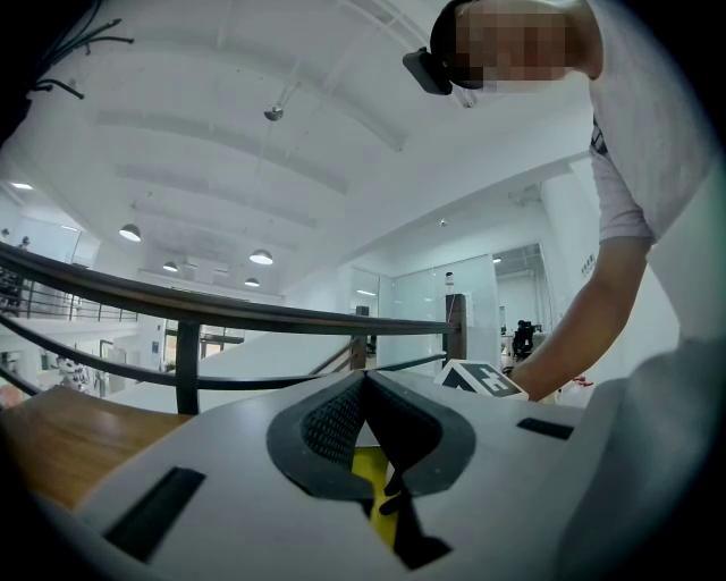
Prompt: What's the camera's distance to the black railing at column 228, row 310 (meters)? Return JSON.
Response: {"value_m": 0.37}

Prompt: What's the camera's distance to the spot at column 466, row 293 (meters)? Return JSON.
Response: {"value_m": 3.69}

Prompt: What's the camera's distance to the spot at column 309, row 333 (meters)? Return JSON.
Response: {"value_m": 0.52}

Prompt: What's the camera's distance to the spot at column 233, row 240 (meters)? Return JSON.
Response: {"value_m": 5.03}

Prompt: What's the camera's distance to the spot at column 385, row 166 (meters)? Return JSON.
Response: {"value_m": 2.90}

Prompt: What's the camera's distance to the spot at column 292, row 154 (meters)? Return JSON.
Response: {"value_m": 2.83}

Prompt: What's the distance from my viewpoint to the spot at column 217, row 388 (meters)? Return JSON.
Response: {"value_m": 0.34}

